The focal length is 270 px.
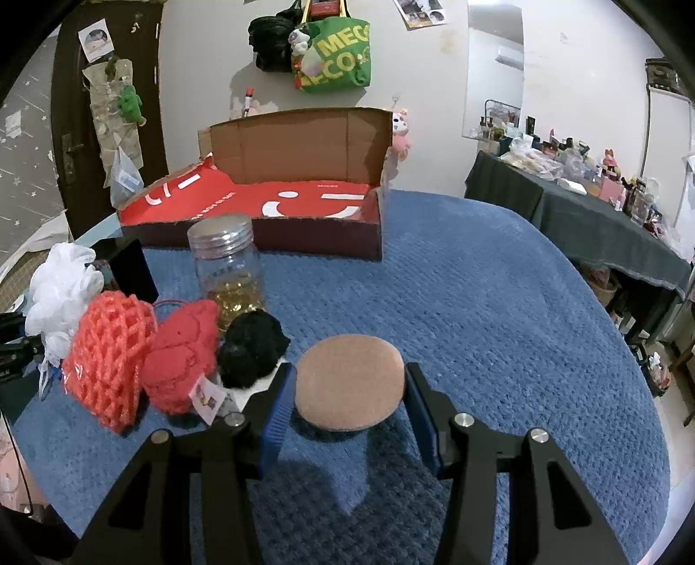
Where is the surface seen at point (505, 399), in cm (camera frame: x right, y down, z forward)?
(9.4, 5.9, 13.1)

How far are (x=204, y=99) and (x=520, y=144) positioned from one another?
159.1 centimetres

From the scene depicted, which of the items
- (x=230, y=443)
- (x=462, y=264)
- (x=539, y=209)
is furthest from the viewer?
(x=539, y=209)

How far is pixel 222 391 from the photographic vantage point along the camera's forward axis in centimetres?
9.6

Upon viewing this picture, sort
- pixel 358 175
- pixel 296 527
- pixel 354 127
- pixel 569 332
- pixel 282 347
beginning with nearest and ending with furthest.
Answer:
1. pixel 296 527
2. pixel 282 347
3. pixel 569 332
4. pixel 354 127
5. pixel 358 175

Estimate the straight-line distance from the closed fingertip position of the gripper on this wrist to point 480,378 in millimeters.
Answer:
82

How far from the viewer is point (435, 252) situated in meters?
0.26

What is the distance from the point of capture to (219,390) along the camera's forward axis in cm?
9.7

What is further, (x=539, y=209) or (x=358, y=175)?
(x=539, y=209)

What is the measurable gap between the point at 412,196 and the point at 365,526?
0.43 meters

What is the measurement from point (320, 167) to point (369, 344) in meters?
0.41

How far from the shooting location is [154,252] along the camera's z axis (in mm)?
268

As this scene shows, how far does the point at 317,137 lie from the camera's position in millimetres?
397

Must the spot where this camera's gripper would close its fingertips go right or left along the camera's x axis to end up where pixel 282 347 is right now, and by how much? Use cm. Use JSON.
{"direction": "left", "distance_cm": 3.8}

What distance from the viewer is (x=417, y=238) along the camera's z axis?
28.6 cm

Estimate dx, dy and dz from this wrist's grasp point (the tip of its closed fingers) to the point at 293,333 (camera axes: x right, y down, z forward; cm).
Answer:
(-3.8, -1.5, 4.7)

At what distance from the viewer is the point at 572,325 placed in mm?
175

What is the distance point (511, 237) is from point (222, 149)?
529 millimetres

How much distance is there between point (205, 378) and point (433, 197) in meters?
0.42

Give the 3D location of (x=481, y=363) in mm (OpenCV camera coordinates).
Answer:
(87, 40, 154)

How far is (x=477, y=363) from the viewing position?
15.3 cm

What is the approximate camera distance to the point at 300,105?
1.03 m

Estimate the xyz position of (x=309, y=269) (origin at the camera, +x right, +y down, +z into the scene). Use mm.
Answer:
(-35, -28, 234)

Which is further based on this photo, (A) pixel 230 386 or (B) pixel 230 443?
(A) pixel 230 386

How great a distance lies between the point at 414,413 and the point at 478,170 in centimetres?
128.7

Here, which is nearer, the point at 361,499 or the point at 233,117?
the point at 361,499

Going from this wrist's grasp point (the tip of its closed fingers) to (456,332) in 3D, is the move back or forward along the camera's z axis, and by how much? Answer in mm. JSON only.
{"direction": "forward", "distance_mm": 46}
